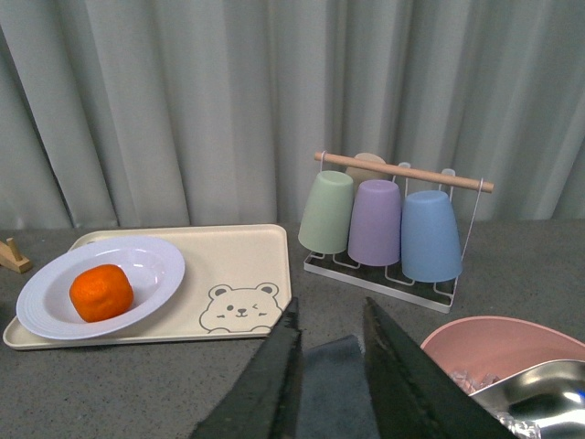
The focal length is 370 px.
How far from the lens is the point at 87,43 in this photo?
22.22 inches

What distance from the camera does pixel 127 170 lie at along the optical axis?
25.73 inches

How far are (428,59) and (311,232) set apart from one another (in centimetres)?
36.0

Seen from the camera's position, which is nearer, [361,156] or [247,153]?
[361,156]

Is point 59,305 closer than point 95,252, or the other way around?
point 59,305

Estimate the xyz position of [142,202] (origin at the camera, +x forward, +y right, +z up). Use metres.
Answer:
(0.693, -0.288, 0.041)

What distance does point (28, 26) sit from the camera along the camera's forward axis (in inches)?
20.65

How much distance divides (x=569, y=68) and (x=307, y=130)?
44.8 cm

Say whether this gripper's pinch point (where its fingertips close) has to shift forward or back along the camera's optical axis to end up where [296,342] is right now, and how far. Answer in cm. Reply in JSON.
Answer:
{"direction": "back", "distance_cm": 1.8}

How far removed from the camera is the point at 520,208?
2.417 ft

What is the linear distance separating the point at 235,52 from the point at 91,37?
0.222m

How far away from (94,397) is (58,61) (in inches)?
19.43

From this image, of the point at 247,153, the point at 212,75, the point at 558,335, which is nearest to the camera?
the point at 558,335

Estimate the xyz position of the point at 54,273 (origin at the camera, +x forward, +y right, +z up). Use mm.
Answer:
(543, -359, -74)

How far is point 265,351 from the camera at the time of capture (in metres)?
0.077

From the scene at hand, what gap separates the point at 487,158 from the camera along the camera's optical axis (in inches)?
26.88

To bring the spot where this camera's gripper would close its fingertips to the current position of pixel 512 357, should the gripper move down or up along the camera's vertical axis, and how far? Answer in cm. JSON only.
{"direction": "down", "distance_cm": 11.3}

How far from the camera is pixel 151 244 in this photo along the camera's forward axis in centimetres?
60.3

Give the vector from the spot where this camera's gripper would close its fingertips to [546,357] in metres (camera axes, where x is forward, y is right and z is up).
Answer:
(0.248, 0.237, -0.106)

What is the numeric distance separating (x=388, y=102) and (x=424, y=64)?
0.286 feet

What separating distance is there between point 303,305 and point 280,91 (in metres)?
0.362

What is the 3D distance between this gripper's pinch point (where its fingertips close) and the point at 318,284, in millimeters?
466

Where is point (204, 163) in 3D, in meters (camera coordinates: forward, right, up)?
(0.663, -0.162, 0.111)

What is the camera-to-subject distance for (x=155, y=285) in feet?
1.827

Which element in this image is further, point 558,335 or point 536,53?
point 536,53

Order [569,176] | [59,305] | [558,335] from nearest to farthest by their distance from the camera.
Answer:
[558,335]
[59,305]
[569,176]

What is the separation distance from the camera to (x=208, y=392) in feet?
1.321
